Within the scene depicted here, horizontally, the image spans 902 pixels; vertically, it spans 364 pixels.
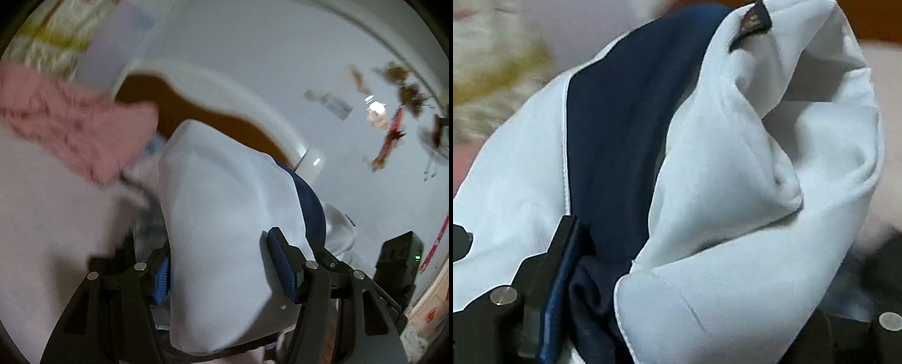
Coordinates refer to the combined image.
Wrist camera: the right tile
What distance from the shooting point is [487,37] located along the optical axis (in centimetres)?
112.9

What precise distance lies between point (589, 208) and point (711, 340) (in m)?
0.063

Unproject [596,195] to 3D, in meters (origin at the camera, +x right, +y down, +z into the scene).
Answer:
(-0.026, 0.005, 0.118)

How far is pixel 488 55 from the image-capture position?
114.6 cm

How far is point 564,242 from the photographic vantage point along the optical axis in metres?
0.103

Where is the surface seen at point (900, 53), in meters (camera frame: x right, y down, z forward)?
(0.357, -0.186, 0.473)

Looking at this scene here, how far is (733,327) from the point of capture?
75mm

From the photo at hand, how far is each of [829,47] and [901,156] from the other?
0.306 m

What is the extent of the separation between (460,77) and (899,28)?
133.1 cm

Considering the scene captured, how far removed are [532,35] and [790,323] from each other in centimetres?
142.1

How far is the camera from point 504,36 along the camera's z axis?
1165mm

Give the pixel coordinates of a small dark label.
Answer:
[755,21]

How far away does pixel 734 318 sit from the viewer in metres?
0.076

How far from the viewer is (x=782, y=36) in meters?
0.092

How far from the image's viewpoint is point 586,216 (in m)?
0.119
